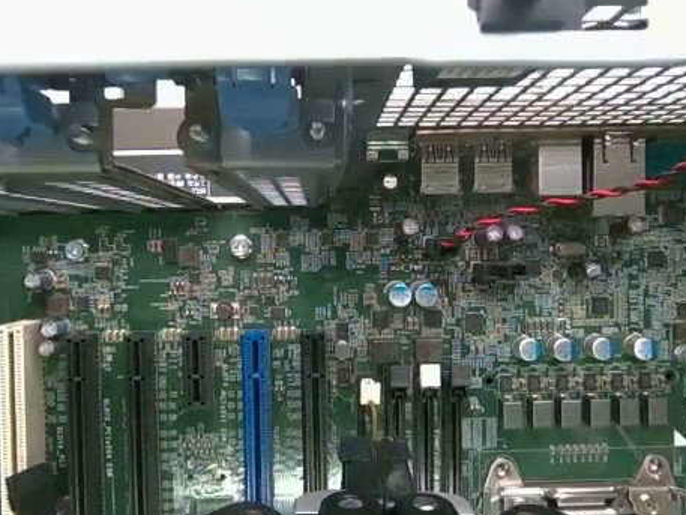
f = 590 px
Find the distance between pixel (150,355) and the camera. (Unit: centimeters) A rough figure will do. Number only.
21
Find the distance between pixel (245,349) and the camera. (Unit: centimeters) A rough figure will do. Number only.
20
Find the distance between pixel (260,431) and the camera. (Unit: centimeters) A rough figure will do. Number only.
21
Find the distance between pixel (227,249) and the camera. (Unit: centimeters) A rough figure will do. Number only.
21
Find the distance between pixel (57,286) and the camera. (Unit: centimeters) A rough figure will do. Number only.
21
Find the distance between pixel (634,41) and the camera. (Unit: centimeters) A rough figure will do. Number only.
6
